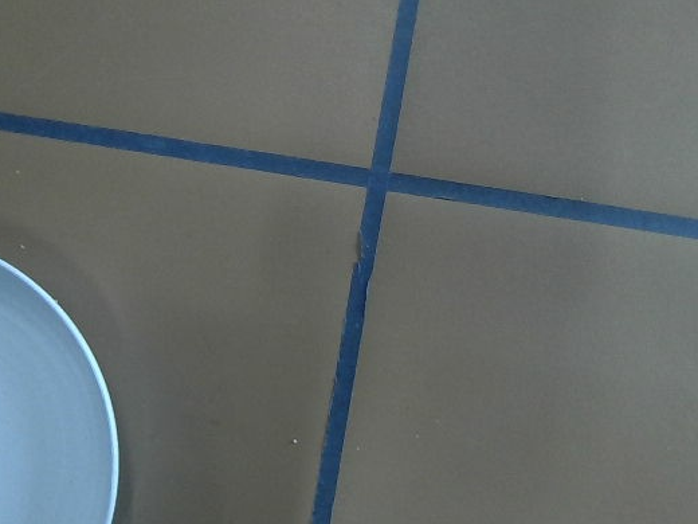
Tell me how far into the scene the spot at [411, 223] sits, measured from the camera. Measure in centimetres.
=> About 32.4 centimetres from the camera.
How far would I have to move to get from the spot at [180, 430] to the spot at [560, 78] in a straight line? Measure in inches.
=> That's roughly 10.6 inches.
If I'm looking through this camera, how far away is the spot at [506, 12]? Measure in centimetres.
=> Around 33.0 centimetres.
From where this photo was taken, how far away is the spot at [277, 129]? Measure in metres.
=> I'd say 0.330 metres.
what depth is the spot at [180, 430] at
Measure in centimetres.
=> Somewhere near 32.1 centimetres.
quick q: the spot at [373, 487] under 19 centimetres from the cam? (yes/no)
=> No
